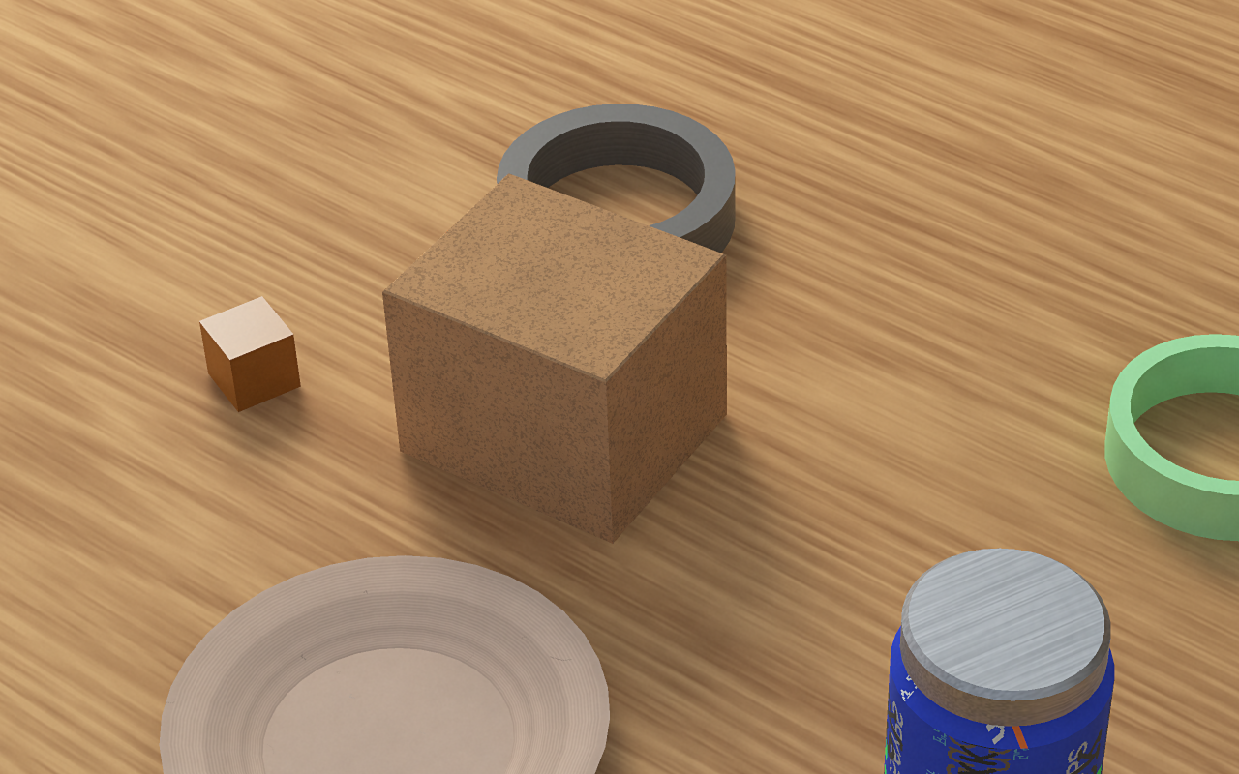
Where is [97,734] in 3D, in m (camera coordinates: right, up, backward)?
(-0.186, -0.124, -0.995)

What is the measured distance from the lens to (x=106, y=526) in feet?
3.52

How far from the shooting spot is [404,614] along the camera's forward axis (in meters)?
1.02

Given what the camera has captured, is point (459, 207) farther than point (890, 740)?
Yes

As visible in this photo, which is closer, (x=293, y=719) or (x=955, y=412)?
(x=293, y=719)

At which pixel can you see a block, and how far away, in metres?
(250, 353), 1.106 metres

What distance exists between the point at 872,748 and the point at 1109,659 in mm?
167

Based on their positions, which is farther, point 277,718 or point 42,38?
point 42,38

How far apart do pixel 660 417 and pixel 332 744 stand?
17.9cm

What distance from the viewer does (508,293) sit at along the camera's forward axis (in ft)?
3.42

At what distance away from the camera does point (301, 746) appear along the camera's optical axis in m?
0.98

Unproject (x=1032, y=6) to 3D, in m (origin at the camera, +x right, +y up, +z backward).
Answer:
(0.195, 0.180, -1.317)

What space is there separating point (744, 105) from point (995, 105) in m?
0.11

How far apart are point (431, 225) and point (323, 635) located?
0.25 metres

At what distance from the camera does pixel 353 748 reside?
38.66 inches

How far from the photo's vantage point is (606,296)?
40.87 inches

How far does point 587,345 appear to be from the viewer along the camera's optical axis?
1.02 meters

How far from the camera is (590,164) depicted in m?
1.23
